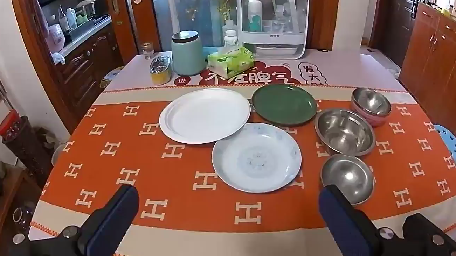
Planning a pinch grasp: is the teal canister narrower than the 5cm finger gap? No
How far would I have to move to get from the patterned plate @ (257,157) to the teal canister @ (187,52) in a straight line (centimetres)? No need to be exact. 42cm
How far is the patterned plate from where the picture was taken (centimetres)? No need to be exact. 44cm
Nearer to camera: the counter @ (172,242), or the green tissue box? The counter
Quick check: how far is the white cabinet @ (273,20) from the green tissue box @ (230,61) (centimetres)? No need to be exact. 24cm
